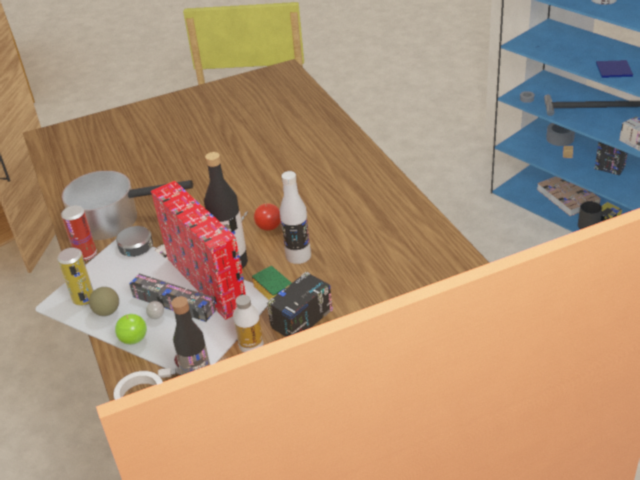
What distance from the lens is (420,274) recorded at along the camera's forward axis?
6.459 ft

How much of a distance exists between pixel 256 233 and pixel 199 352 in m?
0.531

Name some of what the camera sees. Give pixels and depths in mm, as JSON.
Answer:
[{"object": "can", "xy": [134, 241], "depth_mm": 2083}, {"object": "ball", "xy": [155, 310], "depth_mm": 1889}]

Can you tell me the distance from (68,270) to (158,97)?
3.160 feet

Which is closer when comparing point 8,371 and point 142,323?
point 142,323

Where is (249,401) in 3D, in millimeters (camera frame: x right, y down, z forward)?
(-92, 210, 1124)

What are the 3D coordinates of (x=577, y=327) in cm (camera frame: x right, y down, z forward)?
(39.8, 13.5, 133.5)

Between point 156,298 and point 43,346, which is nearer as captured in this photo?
point 156,298

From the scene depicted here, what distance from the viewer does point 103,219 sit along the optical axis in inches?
83.61

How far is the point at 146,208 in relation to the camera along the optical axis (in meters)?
2.251

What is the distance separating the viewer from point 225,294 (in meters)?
1.856

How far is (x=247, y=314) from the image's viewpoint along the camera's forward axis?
1.757 metres

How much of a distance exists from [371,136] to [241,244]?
6.751ft

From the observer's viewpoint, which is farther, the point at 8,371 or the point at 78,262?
the point at 8,371

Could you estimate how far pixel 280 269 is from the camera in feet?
6.626

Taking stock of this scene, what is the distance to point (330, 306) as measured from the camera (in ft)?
6.187

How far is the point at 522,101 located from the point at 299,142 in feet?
3.812

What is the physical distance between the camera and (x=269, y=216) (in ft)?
6.876
